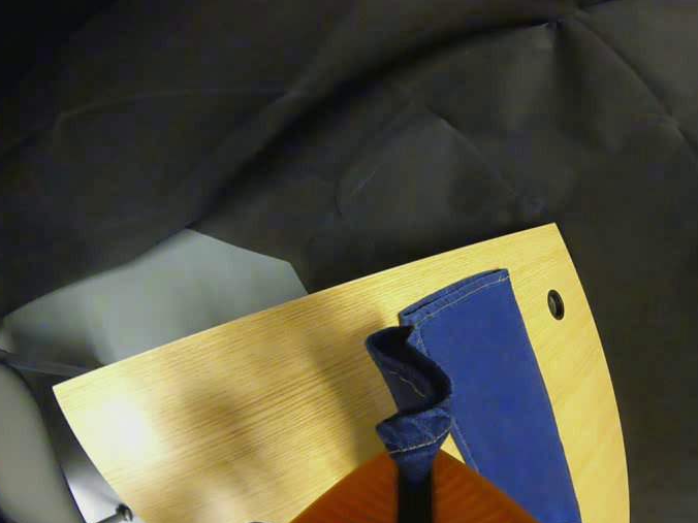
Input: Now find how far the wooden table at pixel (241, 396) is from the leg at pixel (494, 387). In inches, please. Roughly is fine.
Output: 12 in
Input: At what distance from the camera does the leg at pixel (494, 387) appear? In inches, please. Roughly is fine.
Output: 14 in
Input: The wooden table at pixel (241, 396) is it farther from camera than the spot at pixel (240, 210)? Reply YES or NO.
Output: NO
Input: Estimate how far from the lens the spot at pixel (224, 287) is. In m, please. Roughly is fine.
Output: 1.08 m
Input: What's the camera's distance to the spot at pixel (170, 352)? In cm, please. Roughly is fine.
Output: 23 cm
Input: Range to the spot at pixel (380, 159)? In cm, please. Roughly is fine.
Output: 76 cm
